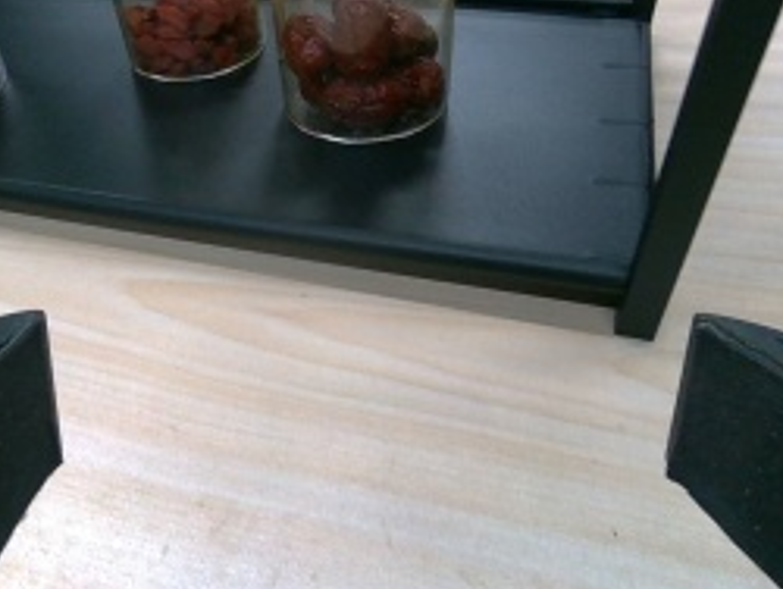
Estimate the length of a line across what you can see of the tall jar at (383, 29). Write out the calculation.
Actual size ≈ 6.2 cm
Opposite edges: (277, 29), (452, 29)
Size in pixels = 452 - 277 = 175 px
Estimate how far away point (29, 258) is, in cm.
23.3
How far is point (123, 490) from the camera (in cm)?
16.5
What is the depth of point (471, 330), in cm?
19.3
